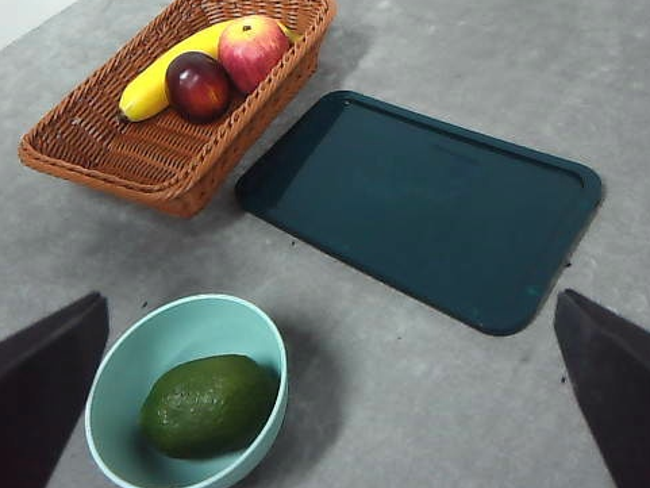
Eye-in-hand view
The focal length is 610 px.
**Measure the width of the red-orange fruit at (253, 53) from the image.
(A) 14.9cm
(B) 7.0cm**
B

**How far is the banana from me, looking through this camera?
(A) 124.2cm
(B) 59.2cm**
B

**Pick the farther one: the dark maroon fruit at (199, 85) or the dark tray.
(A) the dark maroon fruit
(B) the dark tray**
A

